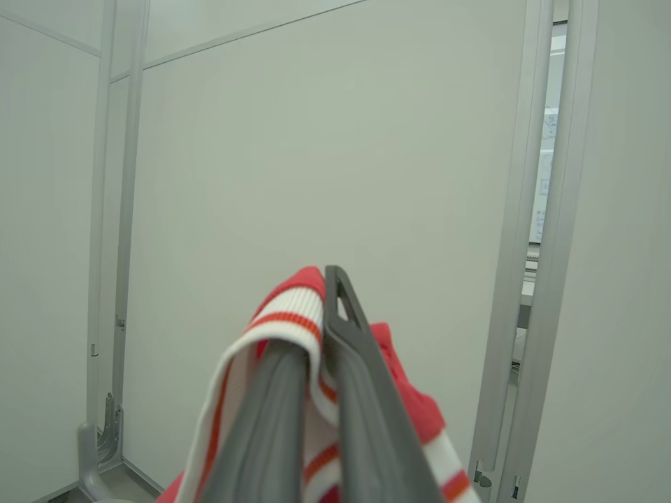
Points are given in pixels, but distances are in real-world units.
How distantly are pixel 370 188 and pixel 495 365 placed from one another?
33.6cm

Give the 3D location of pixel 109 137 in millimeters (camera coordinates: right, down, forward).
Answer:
(-617, -313, 888)

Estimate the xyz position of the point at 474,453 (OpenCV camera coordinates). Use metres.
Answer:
(0.210, 0.305, 0.532)

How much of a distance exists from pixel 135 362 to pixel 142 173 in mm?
500

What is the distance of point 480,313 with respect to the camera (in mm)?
534

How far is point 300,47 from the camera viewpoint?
64.5 cm

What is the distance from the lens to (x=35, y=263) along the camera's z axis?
2.493ft

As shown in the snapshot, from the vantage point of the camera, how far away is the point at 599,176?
18.55 inches

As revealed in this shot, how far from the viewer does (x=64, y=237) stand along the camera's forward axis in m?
0.811

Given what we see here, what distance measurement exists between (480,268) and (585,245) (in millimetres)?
133

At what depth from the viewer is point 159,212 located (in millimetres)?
824

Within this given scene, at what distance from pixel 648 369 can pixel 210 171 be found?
806 mm

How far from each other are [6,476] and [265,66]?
1.133 meters

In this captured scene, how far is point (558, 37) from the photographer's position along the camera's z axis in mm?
454

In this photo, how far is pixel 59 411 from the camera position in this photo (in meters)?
0.842

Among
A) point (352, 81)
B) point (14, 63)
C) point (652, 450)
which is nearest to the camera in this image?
point (652, 450)

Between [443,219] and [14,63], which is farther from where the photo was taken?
[14,63]

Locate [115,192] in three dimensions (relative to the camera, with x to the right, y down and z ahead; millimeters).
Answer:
(-591, -159, 880)

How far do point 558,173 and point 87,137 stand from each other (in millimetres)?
1021

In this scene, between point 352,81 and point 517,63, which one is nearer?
point 517,63

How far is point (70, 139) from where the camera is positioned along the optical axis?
0.798 meters

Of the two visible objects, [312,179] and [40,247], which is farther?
[40,247]

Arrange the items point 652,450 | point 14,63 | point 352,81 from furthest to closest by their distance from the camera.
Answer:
point 14,63
point 352,81
point 652,450
